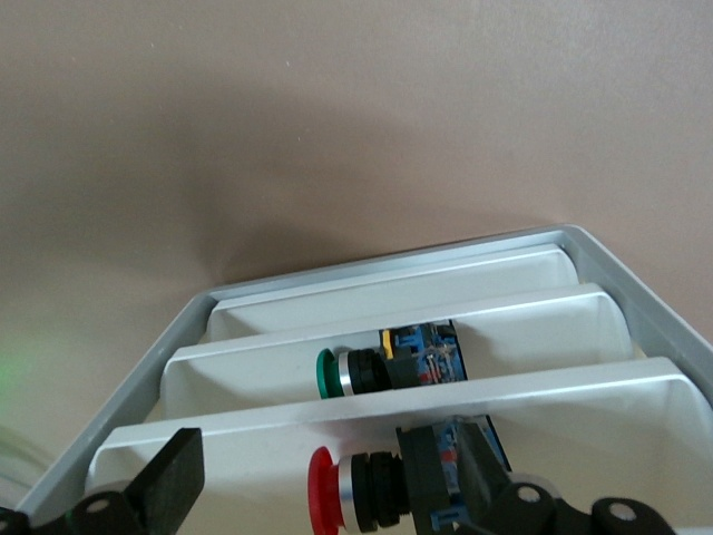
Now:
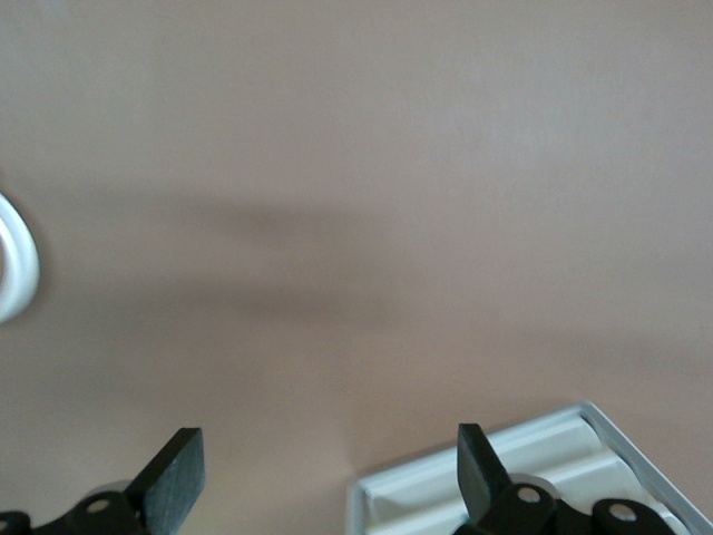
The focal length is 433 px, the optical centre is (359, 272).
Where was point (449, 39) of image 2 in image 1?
out of view
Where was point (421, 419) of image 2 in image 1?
[308, 210]
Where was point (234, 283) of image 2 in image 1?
out of view
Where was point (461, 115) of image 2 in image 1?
out of view
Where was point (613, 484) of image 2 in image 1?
[581, 333]
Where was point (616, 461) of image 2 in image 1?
[598, 294]
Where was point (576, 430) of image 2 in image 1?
[546, 263]
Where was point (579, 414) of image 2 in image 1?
[558, 241]
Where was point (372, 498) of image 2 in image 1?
[215, 310]
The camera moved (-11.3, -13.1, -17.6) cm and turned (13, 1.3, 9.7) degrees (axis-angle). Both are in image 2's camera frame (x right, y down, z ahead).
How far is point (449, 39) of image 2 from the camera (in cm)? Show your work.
Same point in image 1: out of view, so can't triangulate
Estimated depth ≈ 38.2 cm
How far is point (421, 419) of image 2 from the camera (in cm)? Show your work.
Same point in image 1: (308, 210)
Lens distortion: small
Corrected for the turn = (308, 210) rotated by (-13, -1.3, -9.7) degrees = (297, 319)
Disparity in x = 297 - 421 = -124 px
Pixels from centre = 297 - 359 = -62 px
Depth = (focal length * move right - pixels from centre * move ahead) / disparity = (433 * (-11.3) - (-62) * (-17.6)) / (-124) = (-4892.9 - 1091.2) / (-124) = -5984.1 / (-124) = 48.3 cm
